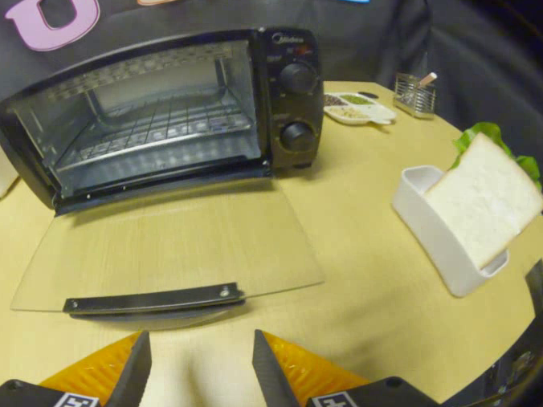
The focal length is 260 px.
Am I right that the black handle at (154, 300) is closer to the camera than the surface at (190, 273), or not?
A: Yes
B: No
A
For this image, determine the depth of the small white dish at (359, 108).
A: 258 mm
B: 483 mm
B
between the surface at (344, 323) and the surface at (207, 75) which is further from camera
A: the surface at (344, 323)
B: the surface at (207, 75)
B
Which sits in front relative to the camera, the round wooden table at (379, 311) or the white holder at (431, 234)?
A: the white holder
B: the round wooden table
B
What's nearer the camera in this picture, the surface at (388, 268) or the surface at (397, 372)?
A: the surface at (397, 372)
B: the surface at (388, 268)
A
